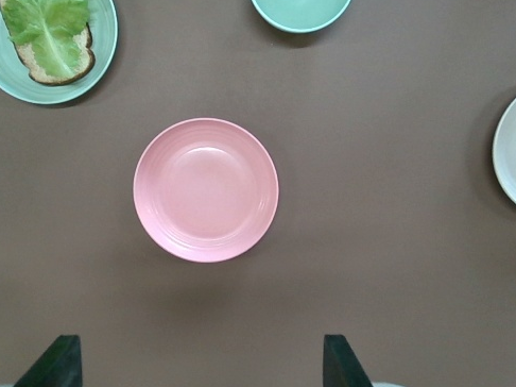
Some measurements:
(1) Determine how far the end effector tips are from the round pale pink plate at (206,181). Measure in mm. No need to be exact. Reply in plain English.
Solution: About 422 millimeters from the round pale pink plate.
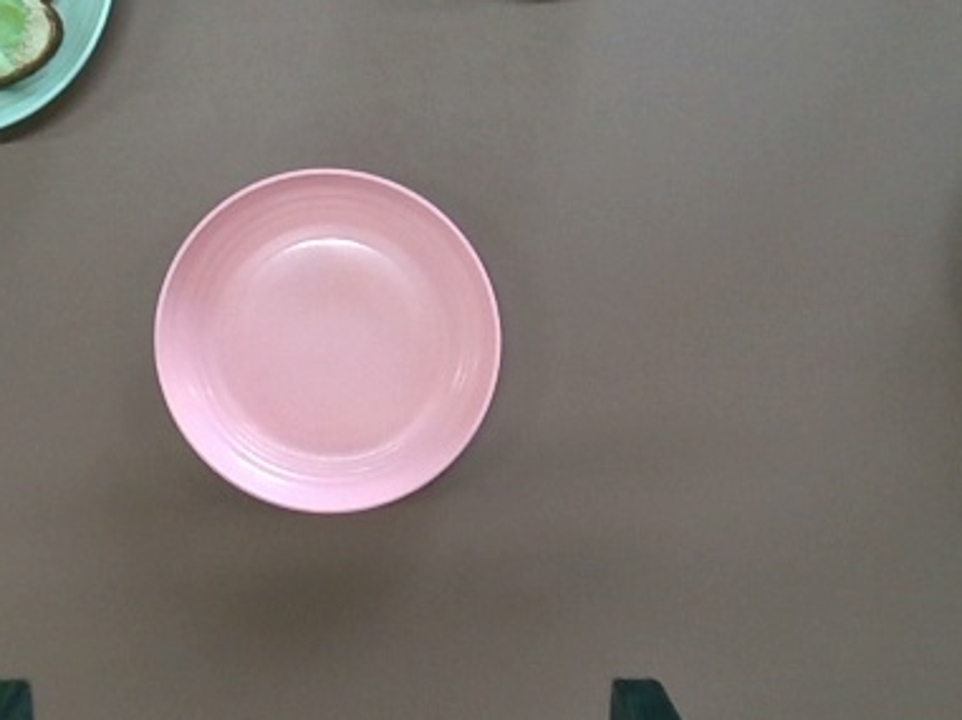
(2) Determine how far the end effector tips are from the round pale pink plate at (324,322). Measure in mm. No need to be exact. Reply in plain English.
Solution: About 420 millimeters from the round pale pink plate.
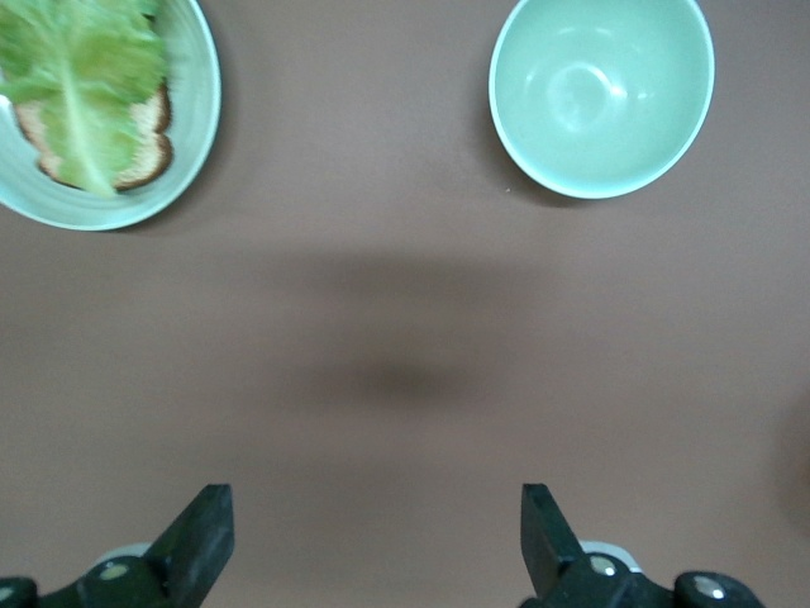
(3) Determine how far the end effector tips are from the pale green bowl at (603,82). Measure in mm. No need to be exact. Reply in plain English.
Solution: About 304 millimeters from the pale green bowl at (603,82).
